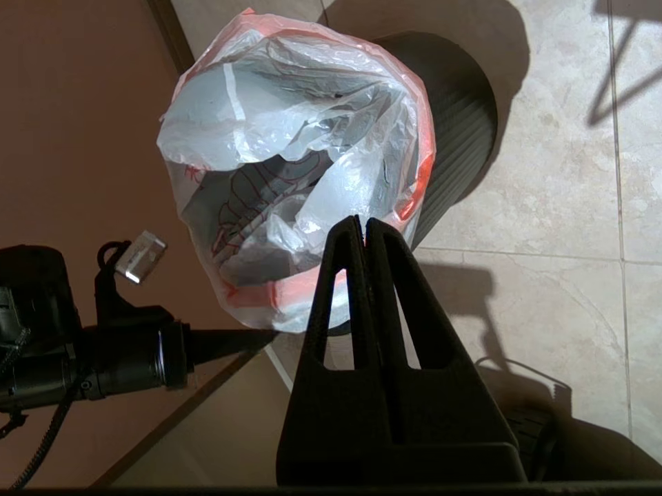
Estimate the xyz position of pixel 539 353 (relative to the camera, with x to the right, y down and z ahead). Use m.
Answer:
(0.293, 0.148, 0.620)

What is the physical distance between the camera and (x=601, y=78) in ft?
1.351

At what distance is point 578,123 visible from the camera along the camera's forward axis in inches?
17.49

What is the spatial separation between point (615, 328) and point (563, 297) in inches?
2.62

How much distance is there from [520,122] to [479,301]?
268mm

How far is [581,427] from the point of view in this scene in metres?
0.639

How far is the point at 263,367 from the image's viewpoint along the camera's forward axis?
3.772 feet

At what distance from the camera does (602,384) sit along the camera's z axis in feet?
1.902

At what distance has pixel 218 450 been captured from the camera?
3.539ft

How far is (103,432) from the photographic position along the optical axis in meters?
0.686

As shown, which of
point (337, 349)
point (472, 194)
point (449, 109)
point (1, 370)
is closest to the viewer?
point (1, 370)

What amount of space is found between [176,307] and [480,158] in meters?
0.580

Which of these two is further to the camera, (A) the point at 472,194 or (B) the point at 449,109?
(A) the point at 472,194

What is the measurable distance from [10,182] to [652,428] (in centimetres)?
90.6

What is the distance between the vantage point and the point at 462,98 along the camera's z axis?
1.410 ft

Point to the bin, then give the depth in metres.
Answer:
(461, 137), 0.424 metres

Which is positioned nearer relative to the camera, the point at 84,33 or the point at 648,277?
the point at 648,277

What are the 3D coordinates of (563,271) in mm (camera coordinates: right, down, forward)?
(282, 28, 536)
